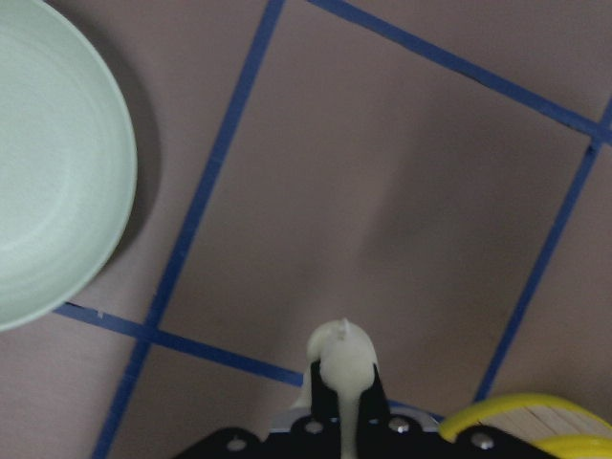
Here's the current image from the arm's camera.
1. Can you tell how far the surface at (146, 142) is from the camera?
27.2 cm
2. In the actual world, the surface at (146, 142) is how far from the surface at (238, 100)?
6.2 cm
3. What's the z-distance of the surface at (286, 185) from the camera?
28.8 cm
